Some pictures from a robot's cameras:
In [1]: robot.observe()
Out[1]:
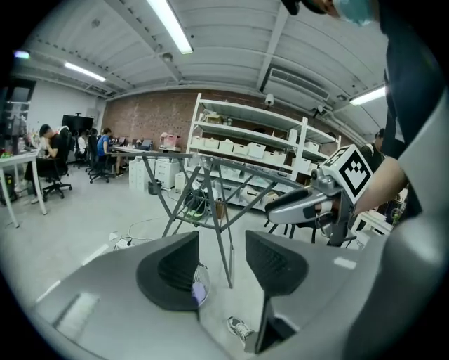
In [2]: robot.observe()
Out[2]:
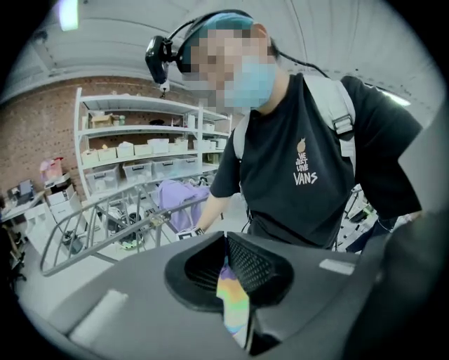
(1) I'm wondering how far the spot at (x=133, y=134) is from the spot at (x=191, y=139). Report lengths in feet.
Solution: 4.3ft
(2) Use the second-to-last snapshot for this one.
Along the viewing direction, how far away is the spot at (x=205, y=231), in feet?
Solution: 4.0ft
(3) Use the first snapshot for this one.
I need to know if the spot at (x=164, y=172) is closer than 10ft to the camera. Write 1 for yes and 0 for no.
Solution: 1
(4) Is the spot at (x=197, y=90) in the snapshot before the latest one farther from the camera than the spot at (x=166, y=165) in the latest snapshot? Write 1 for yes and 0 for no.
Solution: 1
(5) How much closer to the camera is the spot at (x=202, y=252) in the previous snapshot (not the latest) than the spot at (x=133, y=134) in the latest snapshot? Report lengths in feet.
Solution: 2.0ft
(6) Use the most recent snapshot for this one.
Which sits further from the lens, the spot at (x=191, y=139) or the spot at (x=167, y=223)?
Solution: the spot at (x=191, y=139)
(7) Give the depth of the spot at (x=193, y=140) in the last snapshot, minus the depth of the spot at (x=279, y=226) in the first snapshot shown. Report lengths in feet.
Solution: 3.0ft
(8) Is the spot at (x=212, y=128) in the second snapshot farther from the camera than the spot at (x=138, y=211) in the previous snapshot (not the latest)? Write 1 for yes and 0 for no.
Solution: 1
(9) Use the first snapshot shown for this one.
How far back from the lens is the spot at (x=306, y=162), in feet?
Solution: 5.6ft
